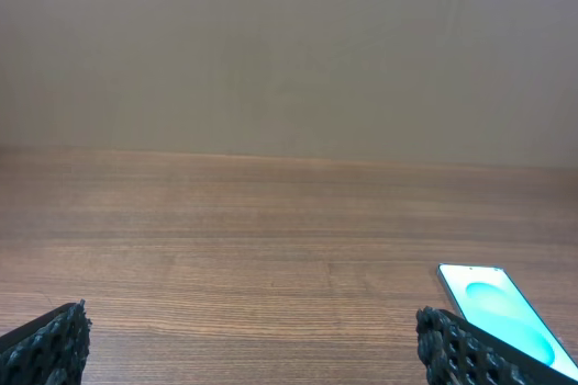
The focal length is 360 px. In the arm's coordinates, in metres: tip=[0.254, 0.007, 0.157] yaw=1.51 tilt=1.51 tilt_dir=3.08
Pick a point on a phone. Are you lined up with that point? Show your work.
Phone: pixel (491, 303)
Where the gripper would land, going straight down: below the picture
Gap right in the picture ≈ 0.226 m
Gap up in the picture ≈ 0.178 m
Picture right, in the arm's axes = (cos(yaw), sin(yaw)) = (cos(1.51), sin(1.51)) = (0.061, 0.998)
Picture up, in the arm's axes = (-sin(yaw), cos(yaw)) = (-0.998, 0.061)
Move = gap right × picture right + gap up × picture up = 0.226 × (0.061, 0.998) + 0.178 × (-0.998, 0.061) = (-0.164, 0.236) m
Target = tip + move = (0.254, 0.007) + (-0.164, 0.236) = (0.090, 0.243) m
Length of the move = √((-0.164)² + 0.236²) = 0.287 m
Lined up (within 0.02 m)? 0.287 ≥ 0.02, so no
